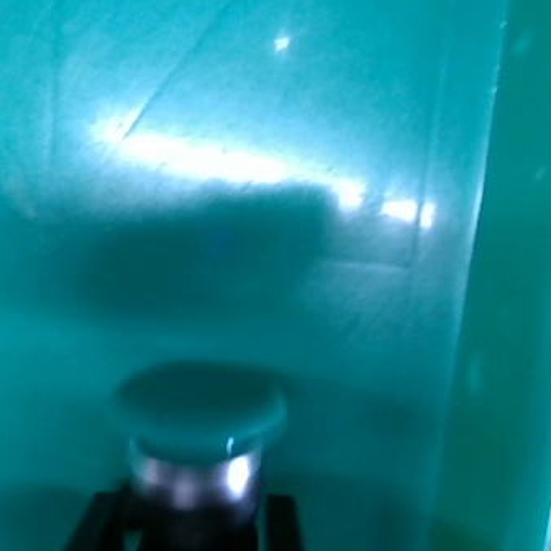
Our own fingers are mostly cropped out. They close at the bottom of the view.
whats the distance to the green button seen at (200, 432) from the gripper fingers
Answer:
45 mm
